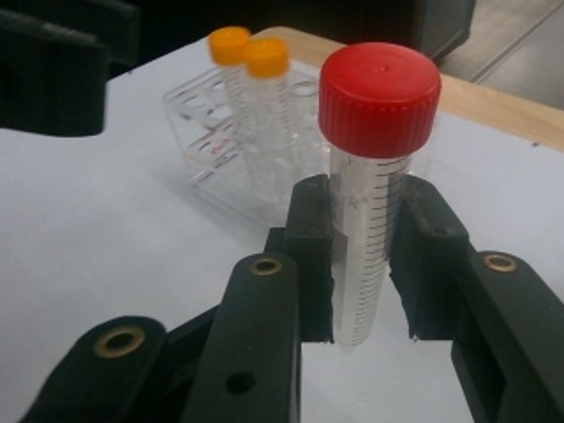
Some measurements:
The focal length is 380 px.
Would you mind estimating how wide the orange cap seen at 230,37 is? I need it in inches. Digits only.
0.7
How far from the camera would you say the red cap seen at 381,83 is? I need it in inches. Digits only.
2.3
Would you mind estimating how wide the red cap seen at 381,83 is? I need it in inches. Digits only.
0.7
